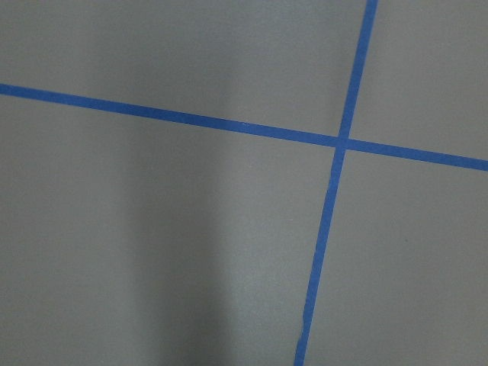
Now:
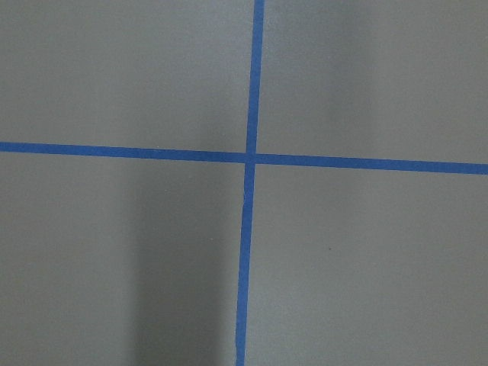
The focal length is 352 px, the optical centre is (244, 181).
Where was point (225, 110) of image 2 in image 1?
[322, 88]
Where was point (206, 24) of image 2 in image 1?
out of view
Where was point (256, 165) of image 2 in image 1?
[346, 151]
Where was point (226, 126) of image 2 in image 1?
[321, 107]
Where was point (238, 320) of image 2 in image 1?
[307, 296]
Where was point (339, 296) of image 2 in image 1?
[407, 284]
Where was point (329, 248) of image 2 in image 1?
[406, 240]
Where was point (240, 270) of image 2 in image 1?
[316, 251]
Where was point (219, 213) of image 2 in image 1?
[303, 195]
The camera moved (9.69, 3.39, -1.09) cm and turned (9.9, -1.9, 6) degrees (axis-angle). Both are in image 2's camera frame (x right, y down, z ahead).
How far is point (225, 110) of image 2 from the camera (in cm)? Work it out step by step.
In image 1: (322, 88)
Lens distortion: small
Without the rotation = (322, 88) rotated by (-9.9, 1.9, -6) degrees = (325, 142)
Disparity in x = 325 − 225 = 100 px
Pixels from centre = 325 − 244 = 81 px
Depth = (focal length × move right − pixels from centre × move ahead) ÷ disparity = (352 × 9.69 − 81 × (-1.09)) ÷ 100 = (3410.88 − (-88.29)) ÷ 100 = 3499.17 ÷ 100 = 35.0 cm
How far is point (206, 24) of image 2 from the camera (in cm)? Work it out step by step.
In image 1: out of view, so can't triangulate
Depth ≈ 35.4 cm
